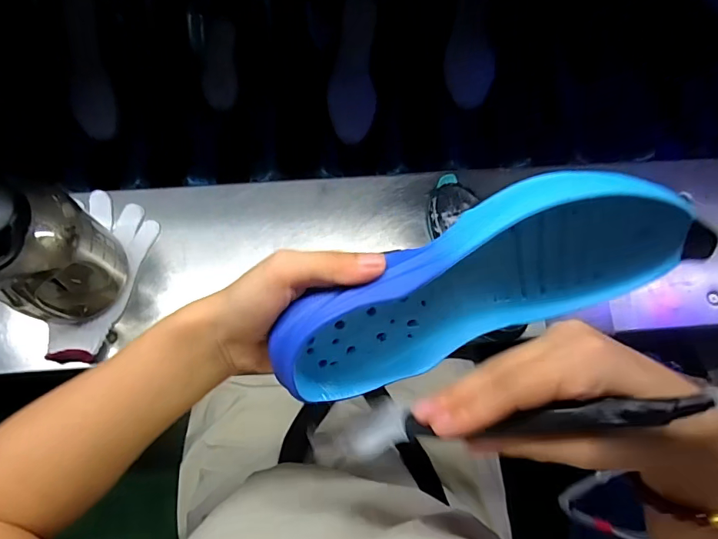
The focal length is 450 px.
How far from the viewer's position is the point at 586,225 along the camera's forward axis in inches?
10.13

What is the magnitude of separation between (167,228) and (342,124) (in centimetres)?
29.9

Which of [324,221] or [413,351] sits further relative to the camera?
[324,221]

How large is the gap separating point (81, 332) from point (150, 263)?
117 millimetres

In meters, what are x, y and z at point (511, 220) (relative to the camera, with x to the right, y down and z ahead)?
(0.075, -0.024, 0.232)

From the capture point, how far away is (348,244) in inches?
23.73

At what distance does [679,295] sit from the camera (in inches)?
24.90

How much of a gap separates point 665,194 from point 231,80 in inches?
23.29

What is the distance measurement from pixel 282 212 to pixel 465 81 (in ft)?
1.15

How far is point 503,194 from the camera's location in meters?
0.24

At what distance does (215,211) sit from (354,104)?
266 millimetres

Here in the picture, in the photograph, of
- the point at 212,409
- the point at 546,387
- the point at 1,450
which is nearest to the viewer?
the point at 546,387

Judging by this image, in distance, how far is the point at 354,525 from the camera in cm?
26.8

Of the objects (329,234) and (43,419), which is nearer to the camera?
(43,419)

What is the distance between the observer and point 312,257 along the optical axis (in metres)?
0.23

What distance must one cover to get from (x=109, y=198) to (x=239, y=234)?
0.18m

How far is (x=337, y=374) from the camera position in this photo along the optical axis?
0.877 feet

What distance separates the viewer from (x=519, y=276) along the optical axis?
27.2 centimetres

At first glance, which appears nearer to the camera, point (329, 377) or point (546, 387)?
point (546, 387)

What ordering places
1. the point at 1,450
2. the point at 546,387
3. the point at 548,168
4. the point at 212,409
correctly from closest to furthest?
1. the point at 546,387
2. the point at 1,450
3. the point at 212,409
4. the point at 548,168

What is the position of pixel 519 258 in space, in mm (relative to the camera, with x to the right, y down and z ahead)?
(90, -5, 264)

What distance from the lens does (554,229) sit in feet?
0.84

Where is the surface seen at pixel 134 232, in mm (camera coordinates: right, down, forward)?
(-295, -48, 575)
